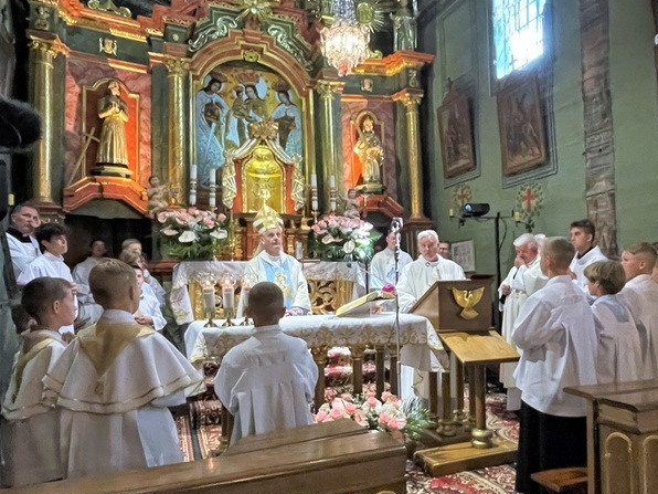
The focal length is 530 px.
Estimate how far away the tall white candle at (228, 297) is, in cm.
425.0
